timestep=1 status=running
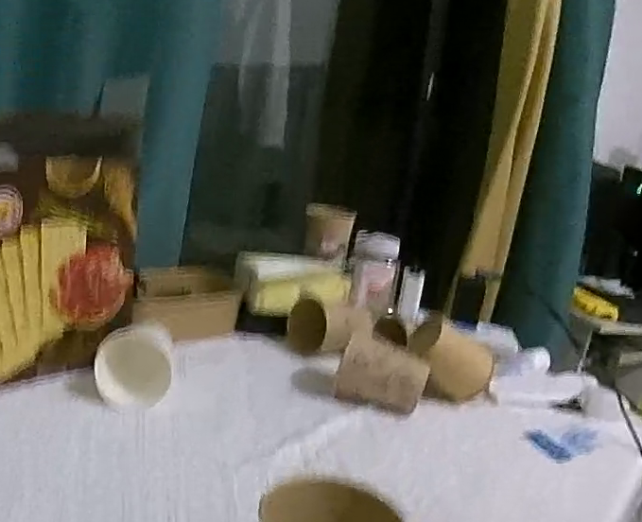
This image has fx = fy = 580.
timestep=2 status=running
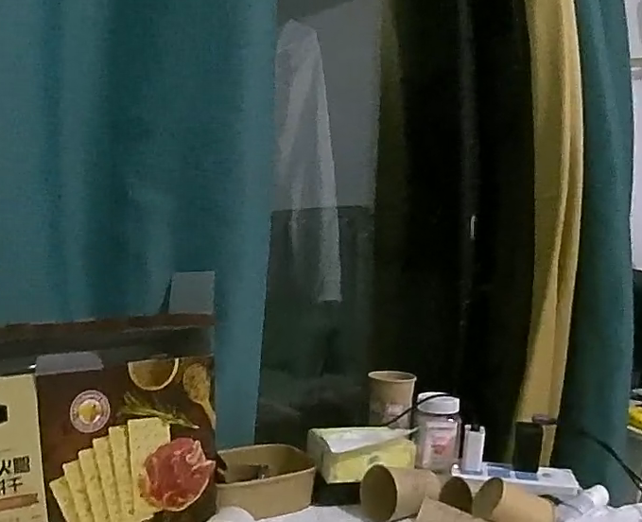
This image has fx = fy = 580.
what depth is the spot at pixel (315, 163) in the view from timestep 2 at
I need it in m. Around 1.70 metres
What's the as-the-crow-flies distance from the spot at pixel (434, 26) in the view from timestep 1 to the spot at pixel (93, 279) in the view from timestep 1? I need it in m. Around 1.07 metres
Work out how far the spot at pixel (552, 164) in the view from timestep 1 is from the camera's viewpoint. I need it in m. Around 1.21 metres
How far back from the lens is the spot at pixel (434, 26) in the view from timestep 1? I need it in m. Around 1.29 metres
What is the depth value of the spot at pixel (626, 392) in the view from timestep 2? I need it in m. Around 1.17 metres
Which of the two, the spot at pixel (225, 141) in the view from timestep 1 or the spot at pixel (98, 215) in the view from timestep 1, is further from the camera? The spot at pixel (225, 141) in the view from timestep 1
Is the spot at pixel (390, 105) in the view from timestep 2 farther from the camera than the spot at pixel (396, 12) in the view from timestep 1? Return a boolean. True
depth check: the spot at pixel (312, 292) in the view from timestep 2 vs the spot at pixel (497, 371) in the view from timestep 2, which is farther The spot at pixel (312, 292) in the view from timestep 2
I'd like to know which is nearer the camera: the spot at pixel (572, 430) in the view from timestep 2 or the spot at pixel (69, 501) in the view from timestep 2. The spot at pixel (69, 501) in the view from timestep 2
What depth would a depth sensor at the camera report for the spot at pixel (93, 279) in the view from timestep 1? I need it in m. Around 0.54 metres
